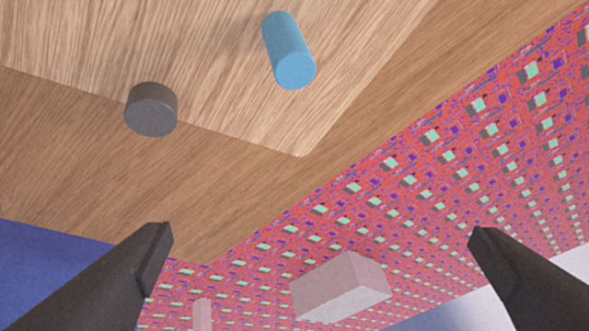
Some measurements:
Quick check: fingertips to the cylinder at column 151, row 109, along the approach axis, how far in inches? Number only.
5.4
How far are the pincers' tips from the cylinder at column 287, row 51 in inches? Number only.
4.6
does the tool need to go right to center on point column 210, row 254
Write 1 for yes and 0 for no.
0
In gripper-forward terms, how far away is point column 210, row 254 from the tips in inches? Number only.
9.1
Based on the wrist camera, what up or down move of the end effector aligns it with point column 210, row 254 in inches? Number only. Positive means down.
10.2
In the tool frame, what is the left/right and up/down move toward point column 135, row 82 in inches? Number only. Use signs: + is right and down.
(-4.8, 0.0)
